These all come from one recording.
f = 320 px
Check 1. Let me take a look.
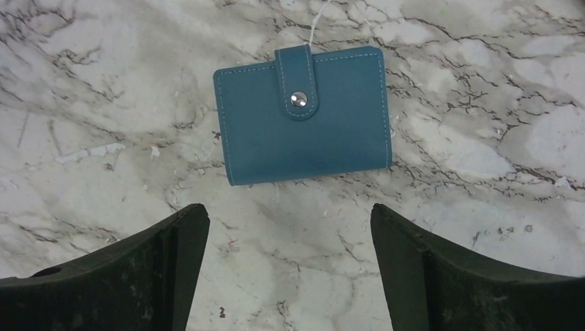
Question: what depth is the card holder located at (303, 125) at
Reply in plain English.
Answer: In this image, the depth of the card holder located at (303, 125) is roughly 19.5 cm.

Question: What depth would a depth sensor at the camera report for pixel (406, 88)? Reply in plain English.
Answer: Along the camera's viewing axis, pixel (406, 88) is 20.4 cm out.

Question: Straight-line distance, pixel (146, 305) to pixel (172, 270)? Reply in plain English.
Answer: Pixel (172, 270) lies at a distance from pixel (146, 305) of about 1.8 cm.

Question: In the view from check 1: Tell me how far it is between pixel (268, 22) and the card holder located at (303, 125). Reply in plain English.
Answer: The segment joining pixel (268, 22) and the card holder located at (303, 125) has a length of 7.1 cm.

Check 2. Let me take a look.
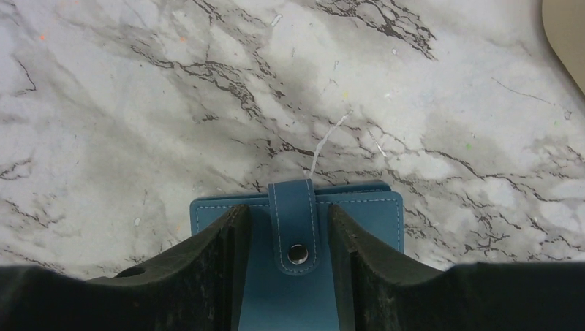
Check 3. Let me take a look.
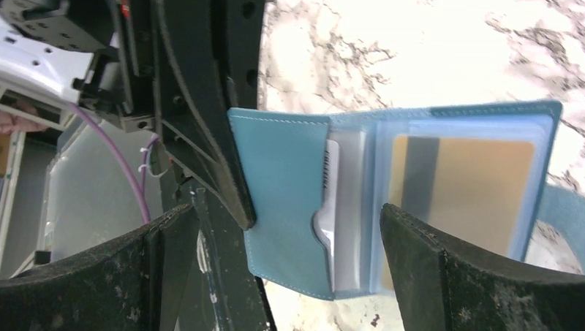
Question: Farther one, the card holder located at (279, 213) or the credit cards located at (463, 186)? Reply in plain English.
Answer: Of the card holder located at (279, 213) and the credit cards located at (463, 186), the one sitting further away is the card holder.

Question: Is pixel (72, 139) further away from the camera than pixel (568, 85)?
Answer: yes

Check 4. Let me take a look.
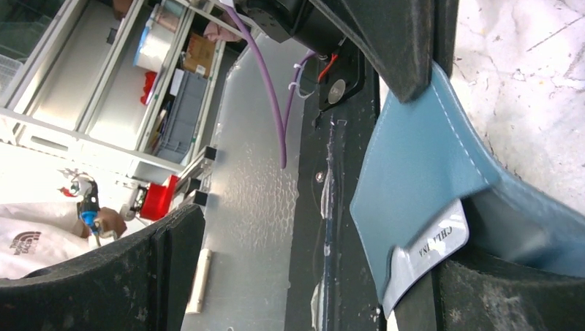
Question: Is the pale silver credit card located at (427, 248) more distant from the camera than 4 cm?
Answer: yes

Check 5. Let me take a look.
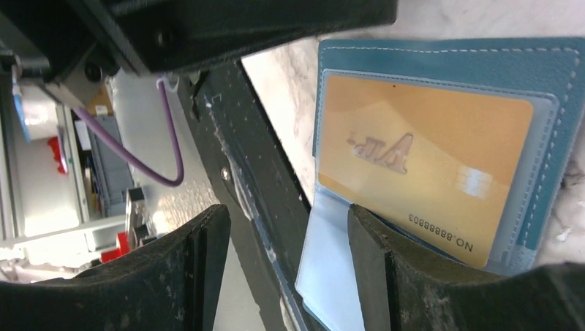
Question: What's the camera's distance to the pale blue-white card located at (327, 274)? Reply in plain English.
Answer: The distance from the camera to the pale blue-white card located at (327, 274) comes out to 16.8 cm.

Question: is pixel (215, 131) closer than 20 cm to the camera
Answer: no

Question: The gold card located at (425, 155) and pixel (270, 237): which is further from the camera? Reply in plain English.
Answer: Out of the gold card located at (425, 155) and pixel (270, 237), the one further from the camera is pixel (270, 237).

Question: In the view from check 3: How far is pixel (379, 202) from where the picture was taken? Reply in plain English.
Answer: The distance between the lens and pixel (379, 202) is 14.7 cm.

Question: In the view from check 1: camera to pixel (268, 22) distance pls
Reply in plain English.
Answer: The picture puts pixel (268, 22) at a depth of 20.3 cm.

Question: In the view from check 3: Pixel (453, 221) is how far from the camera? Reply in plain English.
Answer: In camera coordinates, pixel (453, 221) has a depth of 13.4 cm.

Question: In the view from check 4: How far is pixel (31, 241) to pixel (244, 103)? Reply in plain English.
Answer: Taking depth into account, pixel (31, 241) and pixel (244, 103) are 80.0 cm apart.

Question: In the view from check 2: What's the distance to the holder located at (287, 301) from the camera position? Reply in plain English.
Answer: Measured from the camera, the holder located at (287, 301) is 15.7 cm away.

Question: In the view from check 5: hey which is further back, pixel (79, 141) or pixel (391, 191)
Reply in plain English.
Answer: Of pixel (79, 141) and pixel (391, 191), the more distant from the viewpoint is pixel (79, 141).

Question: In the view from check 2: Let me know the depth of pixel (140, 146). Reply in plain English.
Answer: The camera sees pixel (140, 146) at a depth of 15.9 cm.

